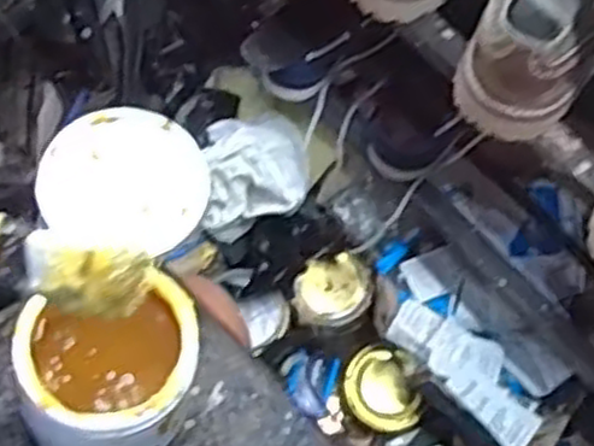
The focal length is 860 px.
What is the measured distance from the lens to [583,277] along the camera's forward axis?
96.9 centimetres

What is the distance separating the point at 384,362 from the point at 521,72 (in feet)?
1.82

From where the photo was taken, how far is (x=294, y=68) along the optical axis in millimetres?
878

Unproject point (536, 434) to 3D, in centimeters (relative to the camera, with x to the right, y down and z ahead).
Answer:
(25.5, 22.6, 92.8)

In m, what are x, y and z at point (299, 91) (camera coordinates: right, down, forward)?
(0.002, -0.140, 0.911)

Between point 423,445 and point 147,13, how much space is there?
62.8cm

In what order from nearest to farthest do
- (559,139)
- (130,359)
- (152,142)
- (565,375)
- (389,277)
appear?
(130,359)
(152,142)
(559,139)
(565,375)
(389,277)

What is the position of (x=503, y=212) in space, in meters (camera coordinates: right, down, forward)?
(0.240, -0.012, 1.011)

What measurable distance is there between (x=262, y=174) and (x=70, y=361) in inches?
18.23

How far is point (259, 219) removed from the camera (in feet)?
3.32

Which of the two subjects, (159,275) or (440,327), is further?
(440,327)

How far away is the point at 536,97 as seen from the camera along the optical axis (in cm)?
60.3

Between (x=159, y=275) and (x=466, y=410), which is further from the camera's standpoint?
(x=466, y=410)

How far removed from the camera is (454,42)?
27.27 inches

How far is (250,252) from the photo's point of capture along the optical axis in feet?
3.30

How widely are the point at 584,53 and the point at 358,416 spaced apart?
56.1 centimetres

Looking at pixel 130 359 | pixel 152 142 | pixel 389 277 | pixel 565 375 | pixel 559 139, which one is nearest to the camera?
pixel 130 359

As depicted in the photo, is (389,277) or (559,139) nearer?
(559,139)

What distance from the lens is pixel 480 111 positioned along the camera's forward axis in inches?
25.34

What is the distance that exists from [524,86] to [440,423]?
565mm

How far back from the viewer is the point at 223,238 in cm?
100.1

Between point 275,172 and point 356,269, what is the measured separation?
0.17 m

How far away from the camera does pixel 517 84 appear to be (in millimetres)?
591
